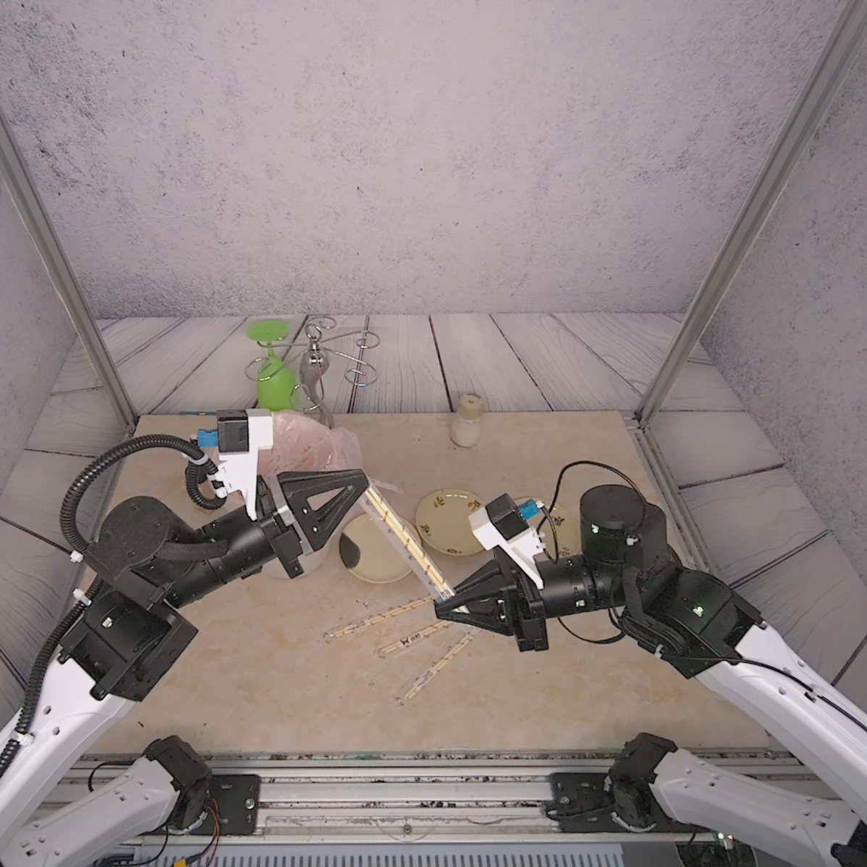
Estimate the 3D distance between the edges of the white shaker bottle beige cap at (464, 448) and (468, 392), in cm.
13.1
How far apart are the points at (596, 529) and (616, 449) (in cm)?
77.2
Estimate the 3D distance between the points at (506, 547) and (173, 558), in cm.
29.8
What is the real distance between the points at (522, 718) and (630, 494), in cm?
48.1
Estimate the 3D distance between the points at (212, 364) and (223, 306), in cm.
14.5
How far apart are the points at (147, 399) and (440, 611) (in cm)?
93.4
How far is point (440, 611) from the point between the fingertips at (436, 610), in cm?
0.7
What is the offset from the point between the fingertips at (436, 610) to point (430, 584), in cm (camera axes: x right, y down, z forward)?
-0.7, -3.1, -1.1
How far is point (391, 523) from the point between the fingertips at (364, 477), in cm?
5.5
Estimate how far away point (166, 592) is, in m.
0.439
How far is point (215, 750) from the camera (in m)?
0.798
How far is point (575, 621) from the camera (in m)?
0.922
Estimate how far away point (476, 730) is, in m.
0.817
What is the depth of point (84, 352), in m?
1.094
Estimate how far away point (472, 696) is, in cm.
84.4
